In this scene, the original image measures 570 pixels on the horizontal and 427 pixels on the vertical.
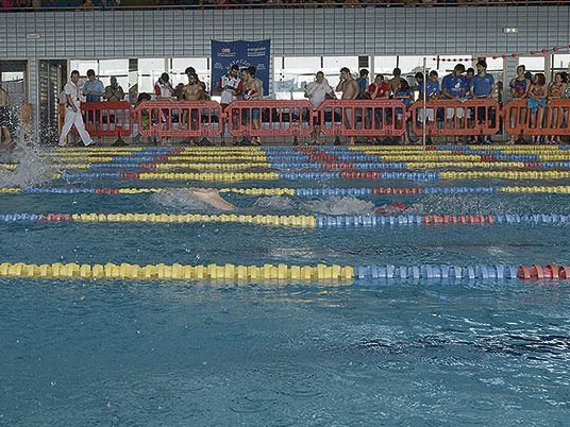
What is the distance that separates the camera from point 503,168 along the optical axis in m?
11.2

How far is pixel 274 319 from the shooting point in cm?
408

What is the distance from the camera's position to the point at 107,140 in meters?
19.0

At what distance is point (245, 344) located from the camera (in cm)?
366

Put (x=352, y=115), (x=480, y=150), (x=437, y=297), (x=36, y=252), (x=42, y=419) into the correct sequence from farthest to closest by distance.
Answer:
1. (x=352, y=115)
2. (x=480, y=150)
3. (x=36, y=252)
4. (x=437, y=297)
5. (x=42, y=419)

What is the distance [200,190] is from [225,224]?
69cm

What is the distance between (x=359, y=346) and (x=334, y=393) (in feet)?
2.00

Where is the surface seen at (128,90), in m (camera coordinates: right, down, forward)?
(-3.37, -2.64, 19.86)

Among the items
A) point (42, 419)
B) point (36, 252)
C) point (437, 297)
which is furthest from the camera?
point (36, 252)

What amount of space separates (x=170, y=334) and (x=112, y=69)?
16.8m

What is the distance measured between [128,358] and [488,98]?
1407 cm

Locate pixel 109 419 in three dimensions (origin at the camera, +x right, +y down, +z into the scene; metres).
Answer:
(-0.52, 0.61, 2.78)

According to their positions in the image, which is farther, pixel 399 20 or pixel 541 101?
pixel 399 20

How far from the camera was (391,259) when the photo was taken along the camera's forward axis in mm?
5527

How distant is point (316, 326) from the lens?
13.0ft

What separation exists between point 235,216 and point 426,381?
4037 millimetres

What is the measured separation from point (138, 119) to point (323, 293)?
1297 centimetres

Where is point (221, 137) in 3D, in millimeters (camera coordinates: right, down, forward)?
(-1149, -1376, 16919)

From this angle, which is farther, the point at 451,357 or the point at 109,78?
the point at 109,78

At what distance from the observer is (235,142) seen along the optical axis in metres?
17.4

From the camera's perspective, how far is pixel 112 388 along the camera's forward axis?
309 centimetres

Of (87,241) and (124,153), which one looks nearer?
(87,241)

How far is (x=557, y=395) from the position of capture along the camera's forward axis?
3118 mm
